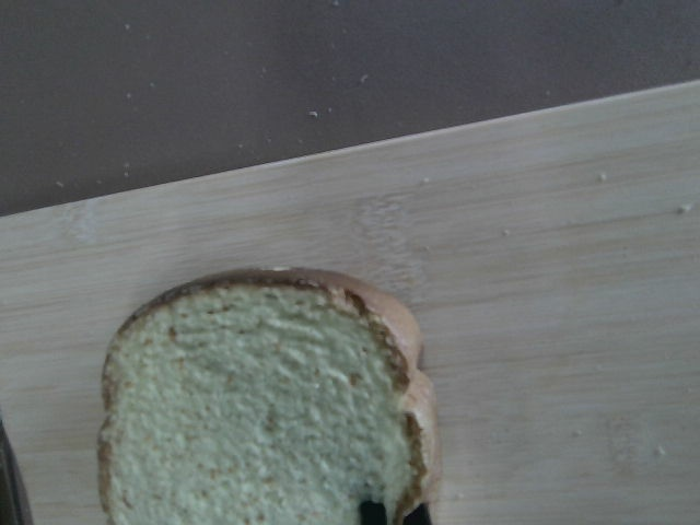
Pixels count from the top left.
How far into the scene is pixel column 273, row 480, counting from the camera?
Maybe 156 mm.

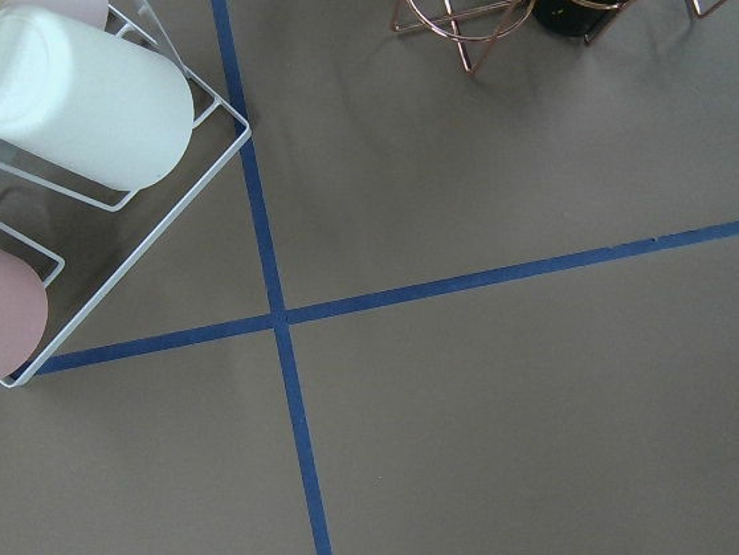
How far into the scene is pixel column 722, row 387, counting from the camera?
Maybe 428 mm.

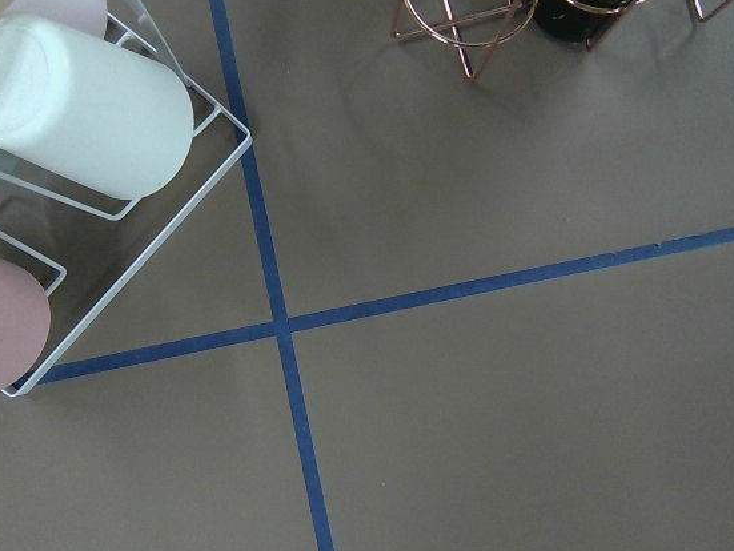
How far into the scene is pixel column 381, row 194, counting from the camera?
Maybe 424 mm.

